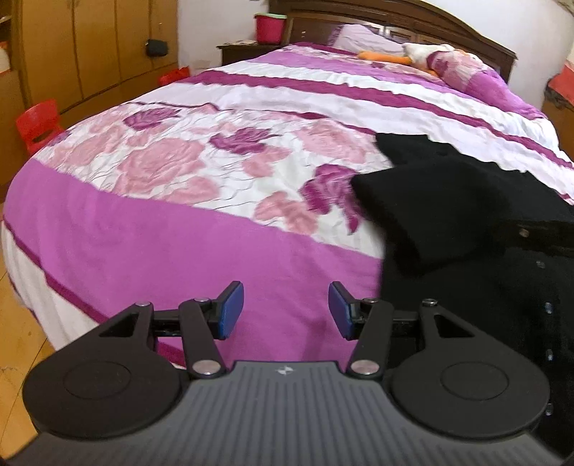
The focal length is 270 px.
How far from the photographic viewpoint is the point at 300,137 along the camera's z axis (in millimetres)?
366

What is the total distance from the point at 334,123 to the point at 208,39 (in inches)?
93.44

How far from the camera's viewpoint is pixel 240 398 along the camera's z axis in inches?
1.94

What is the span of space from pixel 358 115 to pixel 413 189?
0.276 metres

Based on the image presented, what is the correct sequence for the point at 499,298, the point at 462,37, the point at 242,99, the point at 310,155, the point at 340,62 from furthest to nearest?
1. the point at 462,37
2. the point at 340,62
3. the point at 242,99
4. the point at 310,155
5. the point at 499,298

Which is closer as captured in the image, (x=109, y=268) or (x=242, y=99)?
(x=109, y=268)

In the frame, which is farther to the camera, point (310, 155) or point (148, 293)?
point (310, 155)

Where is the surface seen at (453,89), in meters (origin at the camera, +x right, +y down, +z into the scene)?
(0.809, -0.662, 0.996)

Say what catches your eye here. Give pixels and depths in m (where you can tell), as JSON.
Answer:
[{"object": "red stool", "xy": [37, 125]}, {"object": "black garment", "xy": [466, 222], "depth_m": 0.232}, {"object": "bedspread", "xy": [179, 222], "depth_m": 0.240}, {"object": "pillow", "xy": [362, 36], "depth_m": 1.554}, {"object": "red bucket", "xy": [269, 28], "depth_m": 1.667}, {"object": "stuffed toy", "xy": [423, 53], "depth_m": 1.195}]

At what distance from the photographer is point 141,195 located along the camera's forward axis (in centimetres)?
26.5

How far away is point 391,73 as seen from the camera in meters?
1.090

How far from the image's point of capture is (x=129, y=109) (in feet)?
1.607

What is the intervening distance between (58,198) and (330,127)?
41.7 cm

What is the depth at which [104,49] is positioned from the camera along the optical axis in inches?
50.19

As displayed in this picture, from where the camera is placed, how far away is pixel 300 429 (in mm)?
41

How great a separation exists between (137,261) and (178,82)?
2.314 ft

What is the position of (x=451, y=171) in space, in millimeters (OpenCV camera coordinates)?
(195, -63, 270)

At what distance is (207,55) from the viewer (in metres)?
2.110
